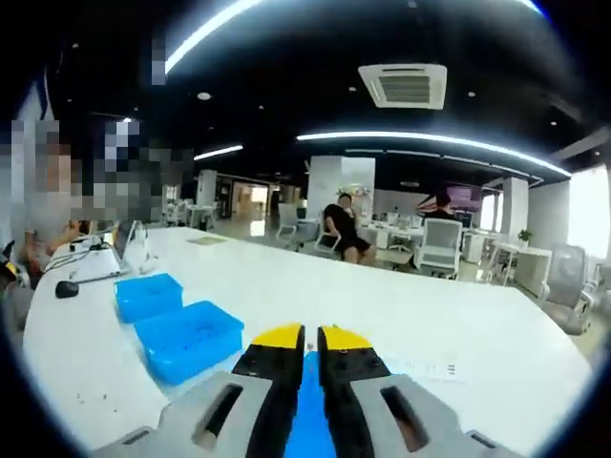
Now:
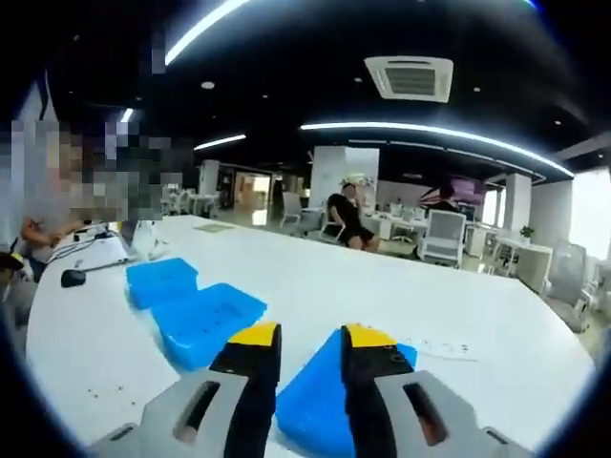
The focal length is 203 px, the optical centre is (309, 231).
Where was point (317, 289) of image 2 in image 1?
[303, 306]
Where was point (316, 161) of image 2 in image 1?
[313, 171]
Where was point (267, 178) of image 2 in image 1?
[265, 189]
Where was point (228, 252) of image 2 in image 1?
[218, 266]
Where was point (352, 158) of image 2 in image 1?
[348, 168]
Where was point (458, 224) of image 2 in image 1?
[454, 232]
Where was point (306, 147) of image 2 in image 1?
[303, 157]
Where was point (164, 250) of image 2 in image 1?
[155, 264]
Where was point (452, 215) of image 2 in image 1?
[448, 223]
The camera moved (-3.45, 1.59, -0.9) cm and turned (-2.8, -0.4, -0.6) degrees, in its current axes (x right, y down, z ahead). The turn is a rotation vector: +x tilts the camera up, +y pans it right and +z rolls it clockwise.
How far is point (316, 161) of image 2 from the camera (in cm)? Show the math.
Same point in image 1: (313, 171)
Lens distortion: small
Without the rotation = (313, 171) rotated by (2.8, 0.4, 0.6) degrees = (315, 160)
Disparity in x = 315 - 316 = -1 px, too small to triangulate
Depth ≈ 412.4 cm
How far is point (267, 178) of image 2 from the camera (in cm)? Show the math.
Same point in image 1: (265, 189)
Lens distortion: small
Without the rotation = (265, 189) rotated by (2.8, 0.4, 0.6) degrees = (266, 178)
Disparity in x = 266 - 267 = -1 px, too small to triangulate
Depth ≈ 415.1 cm
